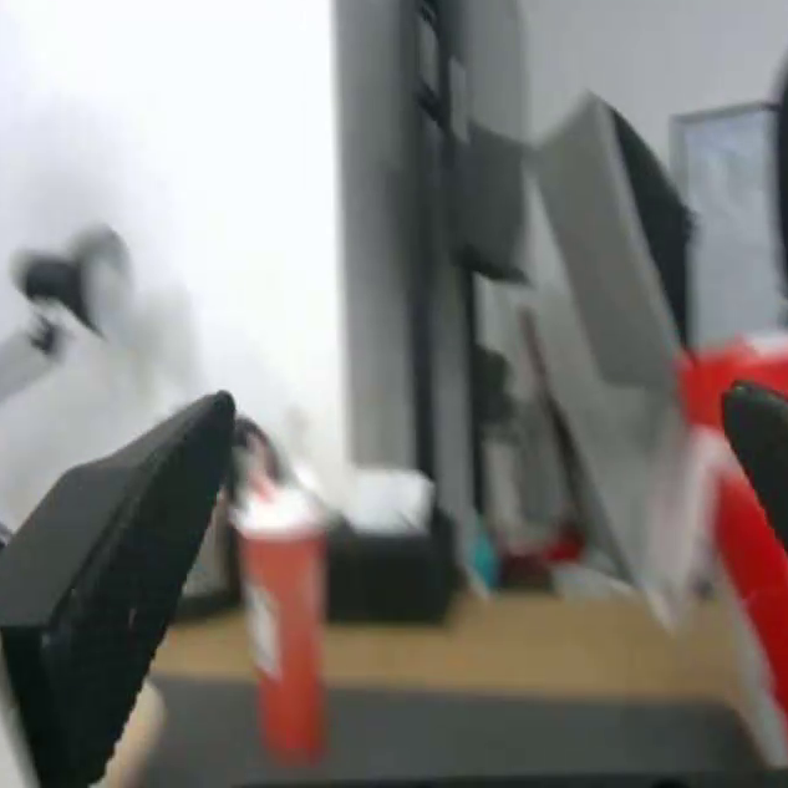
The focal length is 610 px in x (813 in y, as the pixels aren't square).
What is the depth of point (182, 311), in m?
1.05
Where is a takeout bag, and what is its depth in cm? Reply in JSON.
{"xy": [764, 583], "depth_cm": 41.0}
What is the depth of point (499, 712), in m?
0.64
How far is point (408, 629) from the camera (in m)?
0.84
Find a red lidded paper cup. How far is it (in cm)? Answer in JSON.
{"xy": [284, 620], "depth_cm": 57.0}
